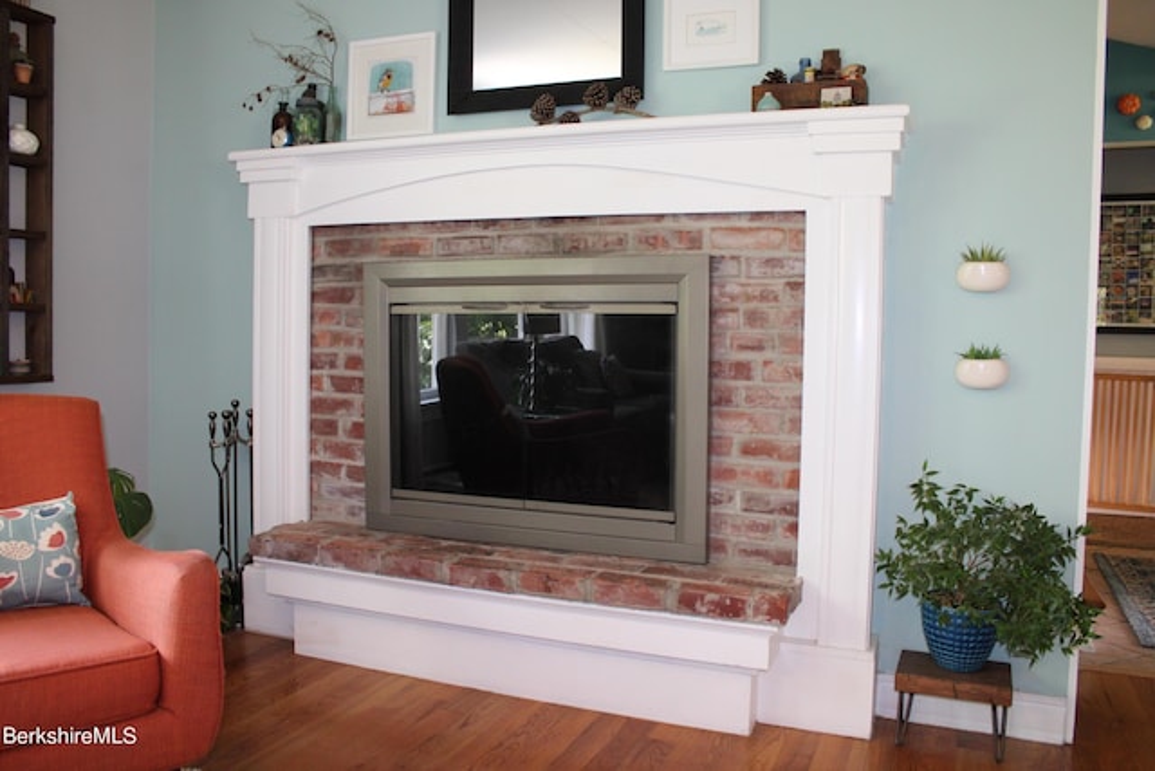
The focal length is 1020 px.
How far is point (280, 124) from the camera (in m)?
3.36
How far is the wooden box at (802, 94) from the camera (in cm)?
270.3
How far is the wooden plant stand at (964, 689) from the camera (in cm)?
256.2
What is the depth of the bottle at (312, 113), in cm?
333.6
